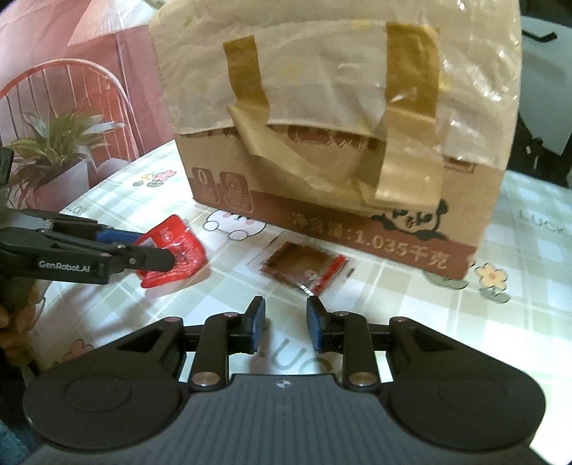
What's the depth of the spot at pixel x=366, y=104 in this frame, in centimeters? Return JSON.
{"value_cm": 12.7}
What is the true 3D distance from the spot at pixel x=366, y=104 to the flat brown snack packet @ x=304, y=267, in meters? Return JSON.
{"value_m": 0.122}
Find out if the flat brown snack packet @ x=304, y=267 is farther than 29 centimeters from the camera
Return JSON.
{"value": false}
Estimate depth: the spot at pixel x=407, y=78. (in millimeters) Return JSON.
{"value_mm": 106}
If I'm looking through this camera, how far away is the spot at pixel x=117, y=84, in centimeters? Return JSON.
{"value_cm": 42.4}
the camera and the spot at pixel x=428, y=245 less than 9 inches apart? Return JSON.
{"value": true}
